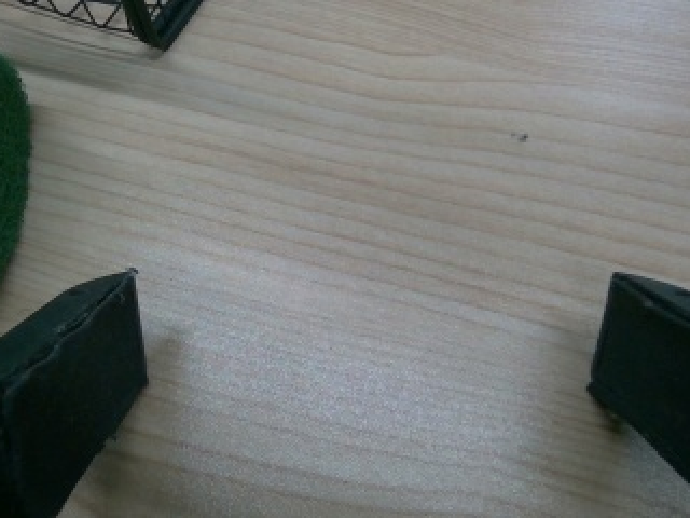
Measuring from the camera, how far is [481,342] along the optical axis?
10.0 centimetres

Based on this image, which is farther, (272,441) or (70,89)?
(70,89)

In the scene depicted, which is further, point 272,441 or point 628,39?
point 628,39

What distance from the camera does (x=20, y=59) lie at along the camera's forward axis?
0.135 m

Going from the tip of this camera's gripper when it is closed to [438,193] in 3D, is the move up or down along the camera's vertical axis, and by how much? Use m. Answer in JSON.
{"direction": "up", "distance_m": 0.023}

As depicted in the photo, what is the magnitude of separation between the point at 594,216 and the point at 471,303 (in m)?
0.040

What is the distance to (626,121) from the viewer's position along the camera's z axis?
0.424ft

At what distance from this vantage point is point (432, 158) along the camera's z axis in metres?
0.122

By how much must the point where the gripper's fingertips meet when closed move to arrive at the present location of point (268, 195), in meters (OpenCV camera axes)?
(-0.023, -0.022, 0.003)

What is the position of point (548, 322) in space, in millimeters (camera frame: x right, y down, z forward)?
(44, 14, 103)

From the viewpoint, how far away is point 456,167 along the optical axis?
121 mm

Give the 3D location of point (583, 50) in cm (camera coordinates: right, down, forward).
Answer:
(7.1, -6.2, 14.2)

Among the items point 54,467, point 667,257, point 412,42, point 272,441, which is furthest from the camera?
point 412,42

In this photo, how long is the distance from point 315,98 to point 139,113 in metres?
0.049

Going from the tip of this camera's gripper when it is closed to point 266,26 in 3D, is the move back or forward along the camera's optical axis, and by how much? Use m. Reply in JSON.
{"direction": "forward", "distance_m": 0.031}

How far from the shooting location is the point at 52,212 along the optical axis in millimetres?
111

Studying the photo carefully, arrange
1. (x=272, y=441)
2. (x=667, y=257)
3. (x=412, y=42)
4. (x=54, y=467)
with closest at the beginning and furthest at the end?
(x=54, y=467)
(x=272, y=441)
(x=667, y=257)
(x=412, y=42)

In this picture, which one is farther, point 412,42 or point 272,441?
point 412,42

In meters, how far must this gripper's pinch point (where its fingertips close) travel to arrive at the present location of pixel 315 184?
0.028

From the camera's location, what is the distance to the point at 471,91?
5.23 inches

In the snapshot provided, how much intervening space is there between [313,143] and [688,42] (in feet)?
0.391

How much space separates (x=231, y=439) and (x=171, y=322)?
0.092 feet

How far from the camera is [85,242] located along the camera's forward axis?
0.354 ft

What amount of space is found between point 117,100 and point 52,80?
0.072 ft

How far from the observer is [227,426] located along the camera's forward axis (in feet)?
0.298

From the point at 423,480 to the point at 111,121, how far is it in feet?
0.384

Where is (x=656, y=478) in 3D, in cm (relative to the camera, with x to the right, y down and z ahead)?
(5.8, 4.1, 8.9)
